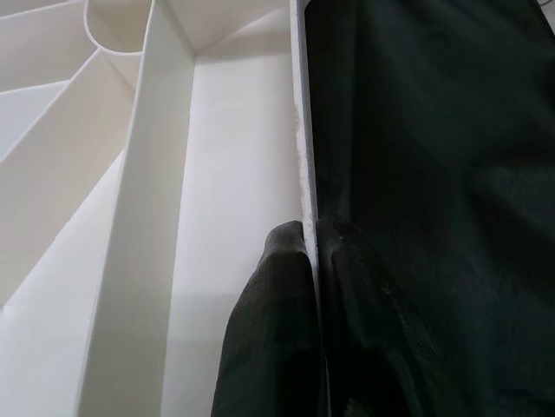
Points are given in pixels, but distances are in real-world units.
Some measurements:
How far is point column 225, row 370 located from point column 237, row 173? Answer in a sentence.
The straight-line distance between point column 225, row 370 and point column 237, row 173 is 115mm.

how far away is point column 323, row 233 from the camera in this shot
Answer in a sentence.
From the look of it, point column 323, row 233 is 80mm from the camera.

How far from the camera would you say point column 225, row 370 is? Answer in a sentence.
From where the picture was taken, point column 225, row 370 is about 62mm away.

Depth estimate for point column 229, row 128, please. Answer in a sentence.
Looking through the camera, point column 229, row 128 is about 185mm away.

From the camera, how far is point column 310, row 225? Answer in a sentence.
From the look of it, point column 310, row 225 is 86mm from the camera.

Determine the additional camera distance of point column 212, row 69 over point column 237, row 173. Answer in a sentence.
The distance from the camera to point column 212, row 69 minus the distance to point column 237, row 173 comes out to 39mm.

